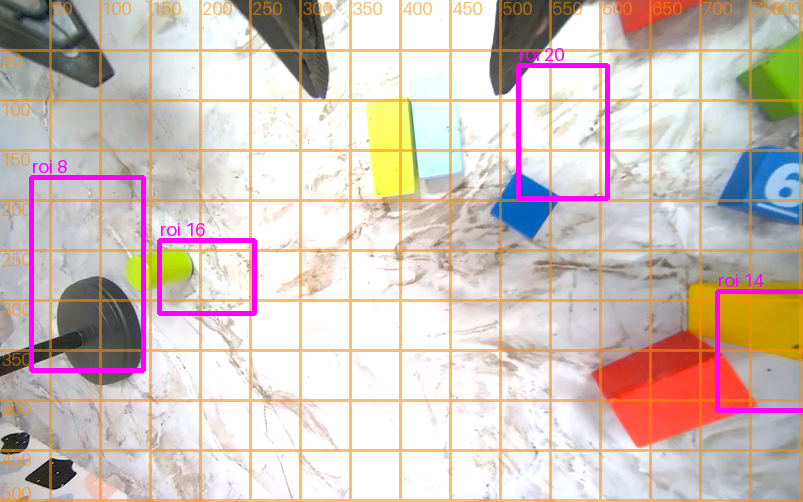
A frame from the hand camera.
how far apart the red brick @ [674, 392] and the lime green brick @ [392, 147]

about 0.210 meters

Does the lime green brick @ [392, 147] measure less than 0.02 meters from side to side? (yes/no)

no

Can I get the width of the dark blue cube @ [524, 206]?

about 0.030 meters

